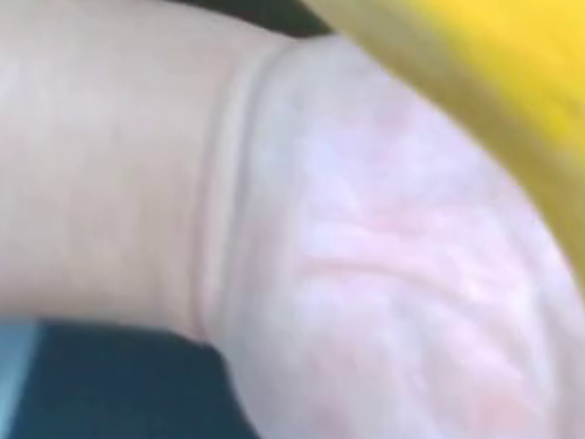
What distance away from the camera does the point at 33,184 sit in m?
0.21

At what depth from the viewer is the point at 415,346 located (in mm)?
196

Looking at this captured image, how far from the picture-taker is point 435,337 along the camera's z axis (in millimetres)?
194

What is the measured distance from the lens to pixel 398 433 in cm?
19.7

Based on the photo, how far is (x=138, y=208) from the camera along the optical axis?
21.5 centimetres

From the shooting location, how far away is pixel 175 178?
21.4 cm

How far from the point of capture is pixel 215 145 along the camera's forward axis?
0.21 metres
